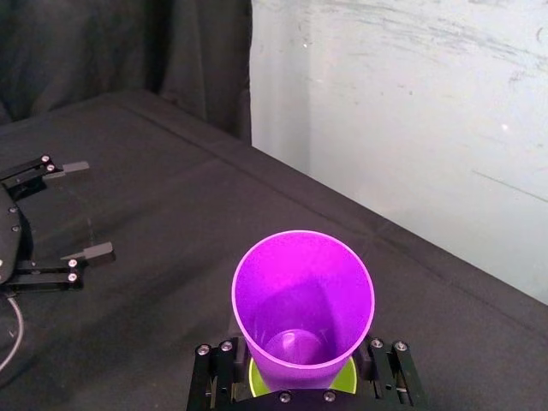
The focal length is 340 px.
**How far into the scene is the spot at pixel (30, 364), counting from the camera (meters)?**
0.279m.

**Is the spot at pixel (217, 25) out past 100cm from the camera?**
No.

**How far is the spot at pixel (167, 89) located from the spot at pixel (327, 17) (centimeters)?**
37.4cm.

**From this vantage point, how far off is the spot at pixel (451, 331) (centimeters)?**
30.7cm.

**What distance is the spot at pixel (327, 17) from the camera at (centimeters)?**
62.9cm.

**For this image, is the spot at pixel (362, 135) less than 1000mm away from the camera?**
Yes.

